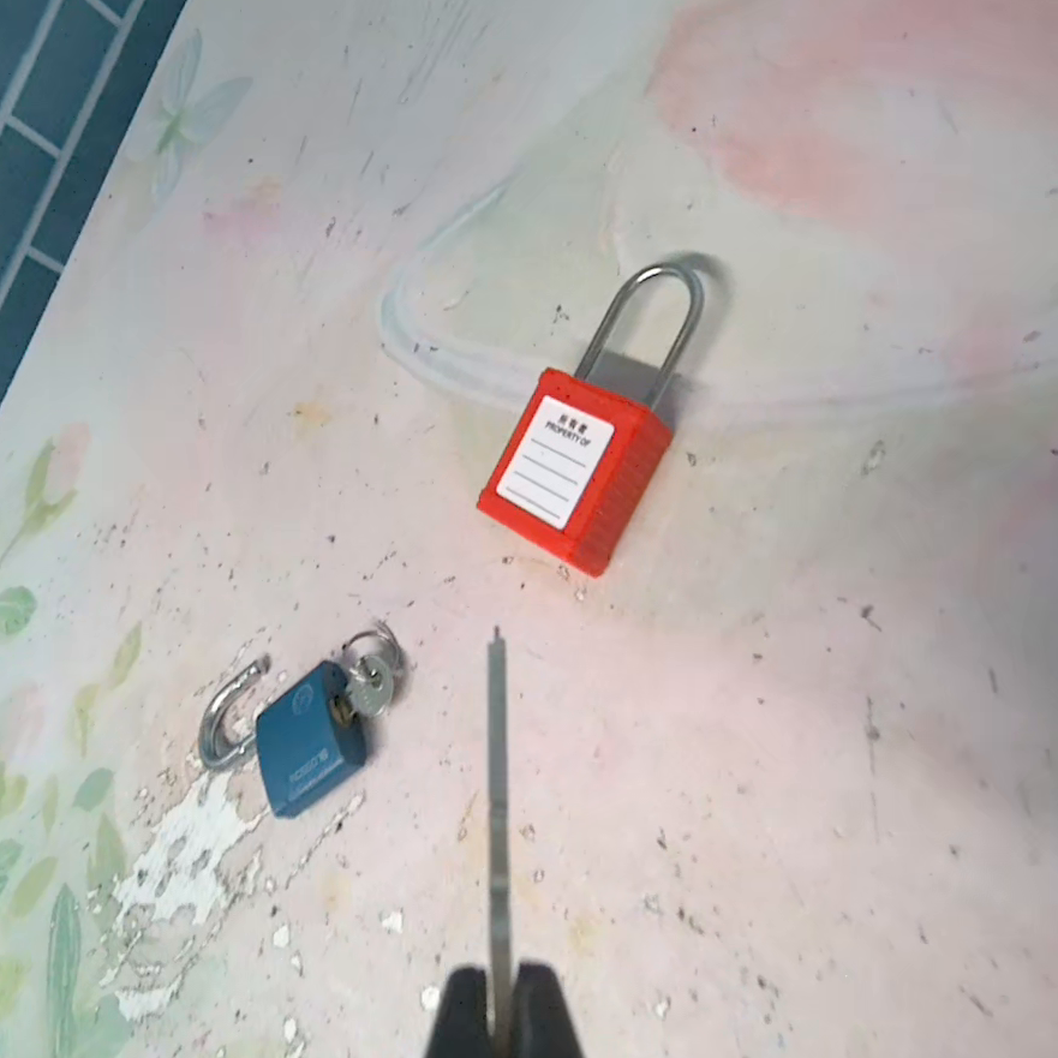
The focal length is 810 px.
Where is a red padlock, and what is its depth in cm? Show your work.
Location: (589, 442)
Edges: (542, 372), (671, 438)
Size in the image = sqrt((671 - 542)**2 + (438 - 372)**2) = 145 px
Real size ~ 4.2 cm
Distance from the camera = focal length * real size / size in the image = 810 * 4.2 / 145 = 23.5 cm
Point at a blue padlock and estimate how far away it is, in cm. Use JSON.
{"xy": [309, 737], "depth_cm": 26.4}
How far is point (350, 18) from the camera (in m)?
0.395
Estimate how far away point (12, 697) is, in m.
0.408
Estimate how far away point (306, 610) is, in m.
0.302
